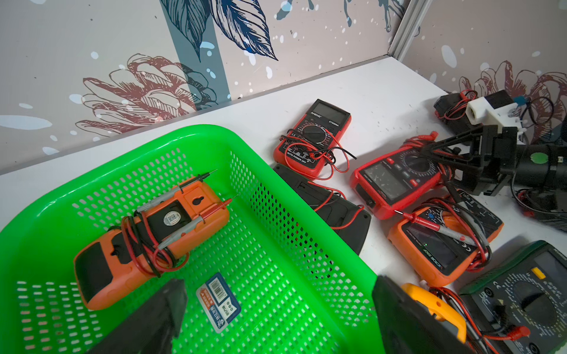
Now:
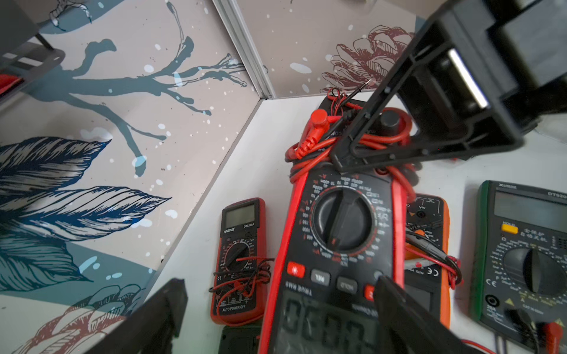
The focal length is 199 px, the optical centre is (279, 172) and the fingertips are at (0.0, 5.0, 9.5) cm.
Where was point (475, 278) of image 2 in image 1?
[485, 276]
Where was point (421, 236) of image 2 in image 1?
[478, 222]
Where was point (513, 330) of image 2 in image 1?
[490, 313]
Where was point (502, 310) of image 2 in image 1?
[491, 301]
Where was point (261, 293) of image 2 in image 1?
[322, 164]
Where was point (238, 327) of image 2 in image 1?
[292, 170]
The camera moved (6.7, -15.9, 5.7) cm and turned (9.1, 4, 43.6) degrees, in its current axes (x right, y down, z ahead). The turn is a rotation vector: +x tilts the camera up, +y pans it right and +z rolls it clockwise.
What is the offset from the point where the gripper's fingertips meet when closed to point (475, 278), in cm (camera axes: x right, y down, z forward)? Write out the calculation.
Same point in image 1: (485, 276)
Lens distortion: small
With the camera's turn undone = (485, 276) rotated by (-9.1, -4, -43.6) degrees = (488, 141)
Disparity in y = 141 - 278 = -137 px
Pixels from centre = 141 - 172 = -31 px
Depth = (focal length * move down - pixels from centre * move ahead) / disparity = (199 * (-15.9) - (-31) * 5.7) / (-137) = (-3164.1 - (-176.7)) / (-137) = -2987.4 / (-137) = 21.8 cm
Right of the camera ~ 21.5 cm
Down from the camera ~ 10.9 cm
From the fingertips = (right, down, depth) - fingertips = (21.5, 10.9, 21.8) - (0.0, 5.0, 9.5) = (21.5, 5.9, 12.3) cm
Would closing now pinch that exact spot? no
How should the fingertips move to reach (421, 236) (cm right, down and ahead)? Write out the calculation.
Same point in image 1: (478, 222)
Lens distortion: small
With the camera's turn undone = (478, 222) rotated by (-9.1, -4, -43.6) degrees = (444, 110)
Disparity in y = 110 - 236 = -126 px
Pixels from centre = 110 - 172 = -62 px
Depth = (focal length * move down - pixels from centre * move ahead) / disparity = (199 * (-15.9) - (-62) * 5.7) / (-126) = (-3164.1 - (-353.4)) / (-126) = -2810.7 / (-126) = 22.3 cm
Right of the camera ~ 15.9 cm
Down from the camera ~ 6.7 cm
From the fingertips = (right, down, depth) - fingertips = (15.9, 6.7, 22.3) - (0.0, 5.0, 9.5) = (15.9, 1.7, 12.8) cm
Would closing now pinch that exact spot? no
